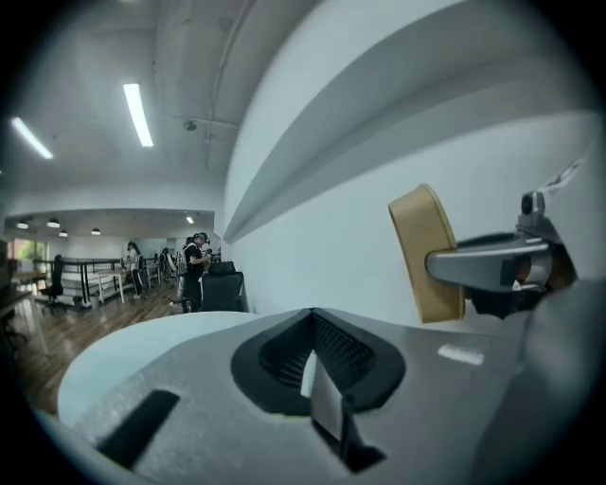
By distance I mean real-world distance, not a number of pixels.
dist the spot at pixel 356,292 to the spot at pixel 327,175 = 369 mm
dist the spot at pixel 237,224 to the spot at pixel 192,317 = 1079 mm
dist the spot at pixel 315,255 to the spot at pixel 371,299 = 241 mm
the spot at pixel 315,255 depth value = 503 mm
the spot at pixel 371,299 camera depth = 322 mm
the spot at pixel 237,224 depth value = 1529 mm
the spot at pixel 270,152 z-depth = 436 mm
